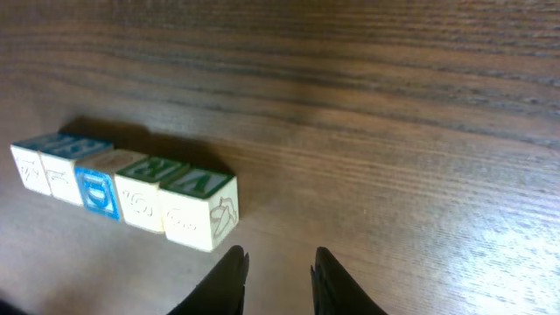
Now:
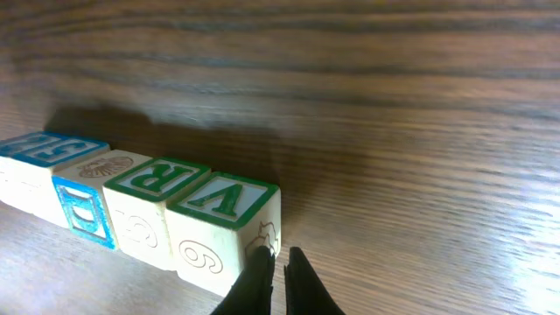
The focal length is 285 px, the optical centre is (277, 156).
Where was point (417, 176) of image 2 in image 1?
[251, 153]
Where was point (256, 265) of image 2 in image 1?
on the gripper
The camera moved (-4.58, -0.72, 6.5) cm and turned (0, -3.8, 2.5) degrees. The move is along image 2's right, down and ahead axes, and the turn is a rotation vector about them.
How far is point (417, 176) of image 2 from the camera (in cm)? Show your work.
In image 1: (251, 153)
Lens distortion: small
With the camera's turn undone = (251, 153) rotated by (0, 3.8, -2.5) degrees = (270, 154)
Disparity in x = 270 - 417 = -147 px
Pixels from centre = 270 - 277 = -7 px
Depth = (focal length × move right - pixels from centre × move ahead) / disparity = (285 × (-4.58) - (-7) × 6.5) / (-147) = (-1305.3 - (-45.5)) / (-147) = -1259.8 / (-147) = 8.6 cm
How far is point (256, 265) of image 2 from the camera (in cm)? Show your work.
In image 1: it moves with the camera, so can't triangulate
Estimated depth ≈ 7.7 cm
